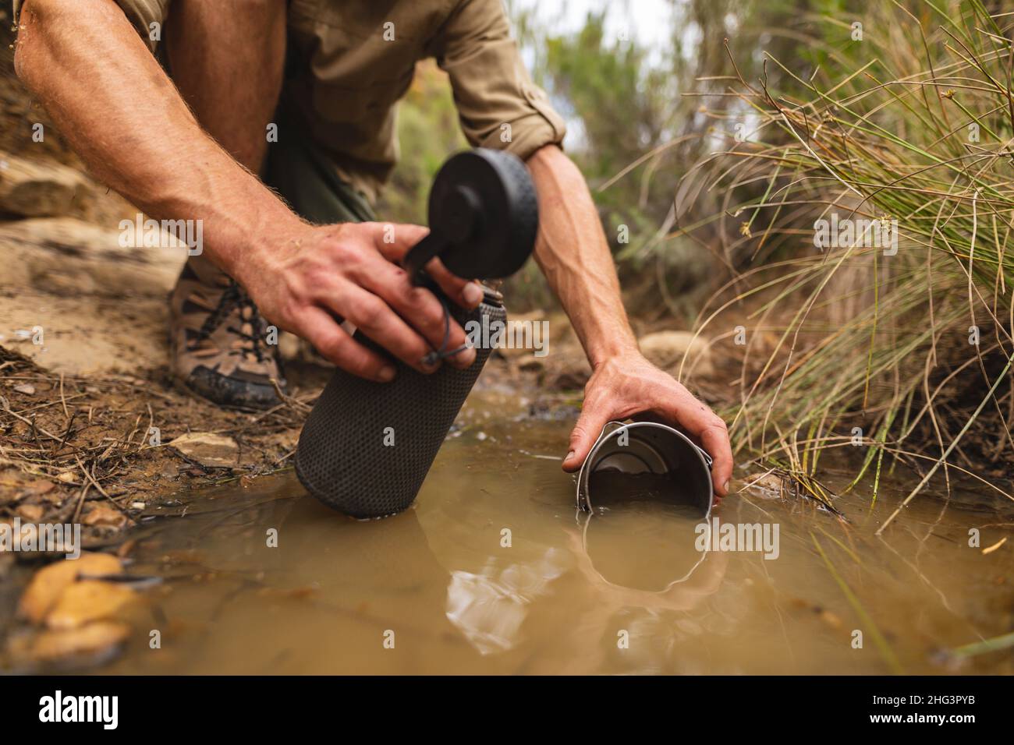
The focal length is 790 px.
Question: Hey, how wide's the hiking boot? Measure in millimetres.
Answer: about 99 mm

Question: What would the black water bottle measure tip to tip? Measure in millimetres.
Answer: about 259 mm

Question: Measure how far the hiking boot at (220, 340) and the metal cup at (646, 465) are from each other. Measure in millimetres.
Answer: about 425 mm

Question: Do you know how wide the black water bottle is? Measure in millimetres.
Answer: about 82 mm

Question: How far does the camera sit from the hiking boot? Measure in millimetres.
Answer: about 770 mm

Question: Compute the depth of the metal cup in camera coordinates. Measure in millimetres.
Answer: about 660 mm

